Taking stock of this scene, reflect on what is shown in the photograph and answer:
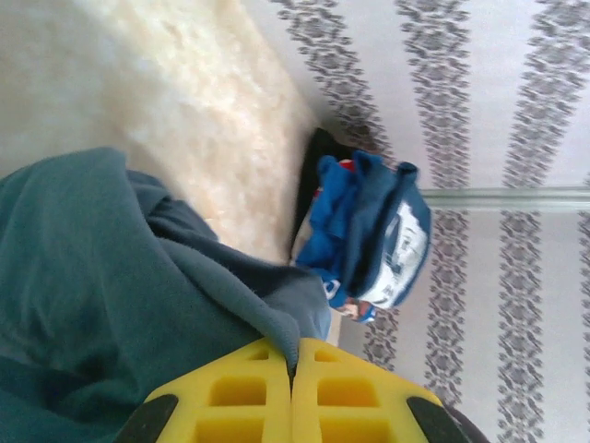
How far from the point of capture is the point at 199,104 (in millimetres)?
362

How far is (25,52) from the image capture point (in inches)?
8.67

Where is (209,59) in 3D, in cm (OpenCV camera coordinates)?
(-8.2, -17.0, 37.2)

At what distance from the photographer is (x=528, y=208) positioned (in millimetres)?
758

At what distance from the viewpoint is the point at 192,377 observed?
7.1 centimetres

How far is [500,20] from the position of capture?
39.3 centimetres

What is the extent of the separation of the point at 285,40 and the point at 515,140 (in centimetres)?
41.8

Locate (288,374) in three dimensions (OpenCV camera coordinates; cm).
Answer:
(0.0, 3.0, 7.2)

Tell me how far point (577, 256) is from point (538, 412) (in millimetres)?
302

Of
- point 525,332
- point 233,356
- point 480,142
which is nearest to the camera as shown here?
point 233,356

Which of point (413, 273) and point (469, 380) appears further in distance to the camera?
point (469, 380)

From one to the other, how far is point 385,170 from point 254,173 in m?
0.17

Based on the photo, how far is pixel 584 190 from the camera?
703 mm

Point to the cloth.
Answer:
(93,295)

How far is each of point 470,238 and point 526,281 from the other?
135 millimetres

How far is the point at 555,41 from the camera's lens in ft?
1.33

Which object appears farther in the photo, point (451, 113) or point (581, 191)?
point (581, 191)

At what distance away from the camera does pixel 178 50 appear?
33.3 cm
